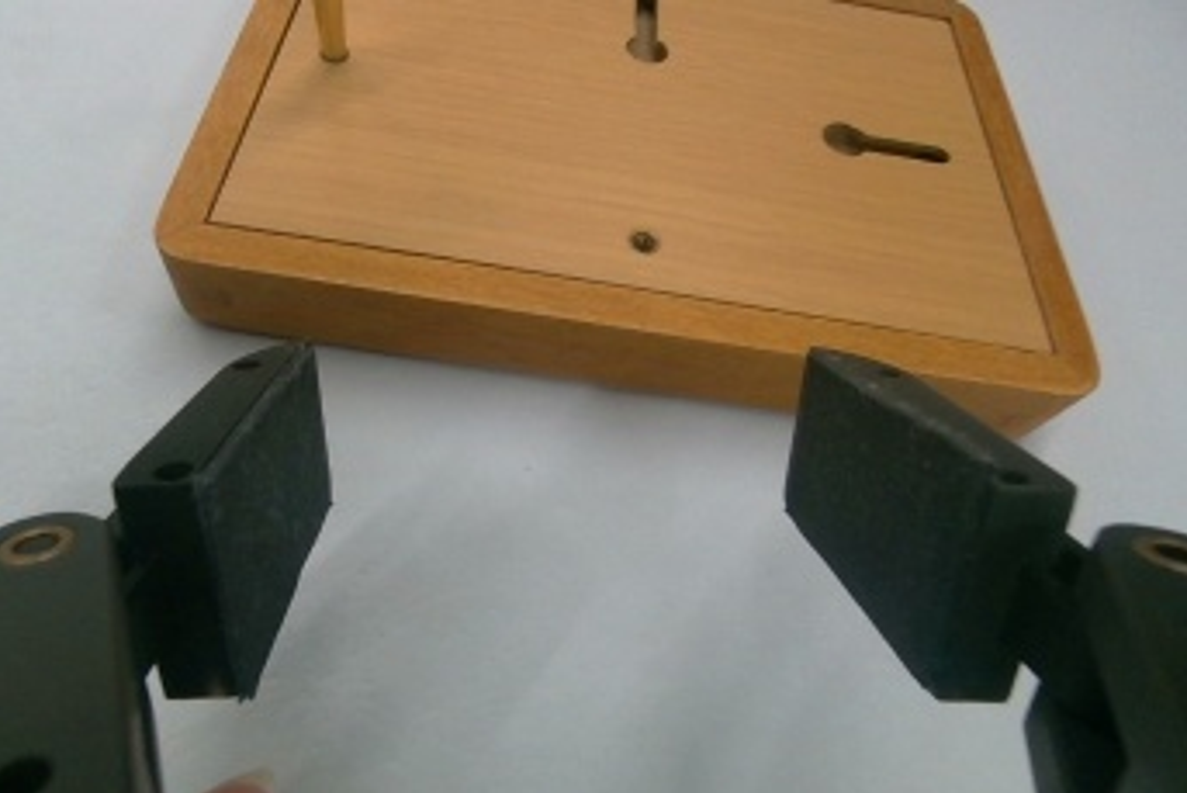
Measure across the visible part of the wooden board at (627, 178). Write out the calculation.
Physical span ≈ 17.1 cm
Endpoints: (198, 132), (1048, 224)
Span in pixels = √((1048 − 198)² + (224 − 132)²) = 855 px
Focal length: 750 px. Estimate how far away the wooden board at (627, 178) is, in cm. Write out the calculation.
Distance from the camera = focal length × physical span / span in pixels = 750 × 17.1 / 855 = 15.0 cm
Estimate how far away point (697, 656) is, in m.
0.121
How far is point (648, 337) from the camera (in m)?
0.129
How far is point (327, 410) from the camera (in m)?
0.135
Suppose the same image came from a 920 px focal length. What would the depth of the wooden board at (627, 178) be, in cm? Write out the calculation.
Distance from the camera = focal length × physical span / span in pixels = 920 × 17.1 / 855 = 18.4 cm
